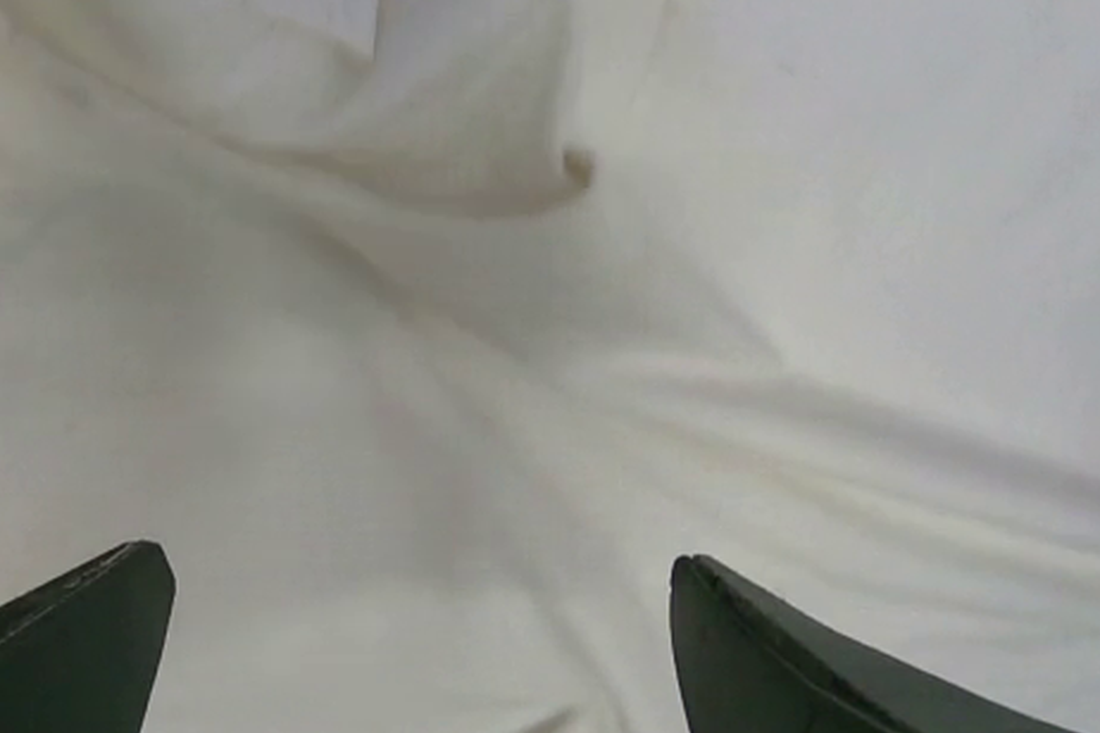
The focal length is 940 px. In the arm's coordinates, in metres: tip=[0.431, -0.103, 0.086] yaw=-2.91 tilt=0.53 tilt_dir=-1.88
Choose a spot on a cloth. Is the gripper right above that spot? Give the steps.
Cloth: at (751, 227)
Going straight down, the gripper lands at: (343, 422)
Gap right in the image ≈ 0.095 m
Gap up in the image ≈ 0.038 m
Image right, in the arm's axes = (cos(yaw), sin(yaw)) = (cos(-2.91), sin(-2.91)) = (-0.973, -0.230)
Image up, in the arm's axes = (-sin(yaw), cos(yaw)) = (0.230, -0.973)
Move = gap right × image right + gap up × image up = 0.095 × (-0.973, -0.230) + 0.038 × (0.230, -0.973) = (-0.084, -0.059) m
Target = tip + move = (0.431, -0.103) + (-0.084, -0.059) = (0.347, -0.162) m
Length of the move = √((-0.084)² + (-0.059)²) = 0.103 m
Lined up (within 0.02 m)? 0.103 ≥ 0.02, so no
